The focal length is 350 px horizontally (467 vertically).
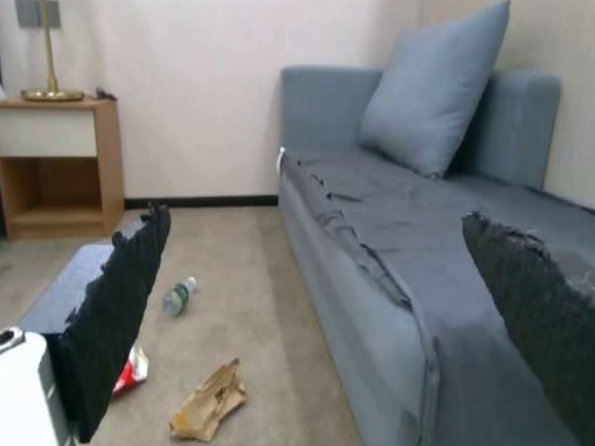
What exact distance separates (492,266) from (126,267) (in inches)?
4.20

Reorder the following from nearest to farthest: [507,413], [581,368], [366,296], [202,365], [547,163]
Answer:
[581,368]
[507,413]
[366,296]
[202,365]
[547,163]

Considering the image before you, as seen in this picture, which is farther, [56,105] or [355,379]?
[56,105]

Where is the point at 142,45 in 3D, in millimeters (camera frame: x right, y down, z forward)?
(-769, -659, 1706)

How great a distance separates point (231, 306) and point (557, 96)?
45.58 inches

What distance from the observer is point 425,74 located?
1.354 meters

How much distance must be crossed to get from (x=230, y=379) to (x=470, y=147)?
1.085m

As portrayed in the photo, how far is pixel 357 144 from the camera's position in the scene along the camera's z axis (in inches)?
70.39

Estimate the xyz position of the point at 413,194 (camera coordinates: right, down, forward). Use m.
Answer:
(0.339, -0.062, 1.046)

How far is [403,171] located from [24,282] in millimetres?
1366

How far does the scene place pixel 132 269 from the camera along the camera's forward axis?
9.4 centimetres

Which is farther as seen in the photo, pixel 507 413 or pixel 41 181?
pixel 41 181

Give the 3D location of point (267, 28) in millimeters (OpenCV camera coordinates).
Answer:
(-154, -751, 1804)

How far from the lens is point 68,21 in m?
1.621

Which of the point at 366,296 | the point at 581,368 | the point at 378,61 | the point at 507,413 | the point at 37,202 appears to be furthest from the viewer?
the point at 378,61

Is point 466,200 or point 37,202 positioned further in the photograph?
point 37,202

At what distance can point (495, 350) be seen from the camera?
1.714 feet

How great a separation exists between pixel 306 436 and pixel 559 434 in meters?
0.452

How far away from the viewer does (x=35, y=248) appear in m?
1.411

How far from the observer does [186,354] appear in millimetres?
951

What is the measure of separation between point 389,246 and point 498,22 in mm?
842

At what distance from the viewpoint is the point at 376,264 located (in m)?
0.666

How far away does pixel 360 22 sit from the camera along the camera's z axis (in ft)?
6.193
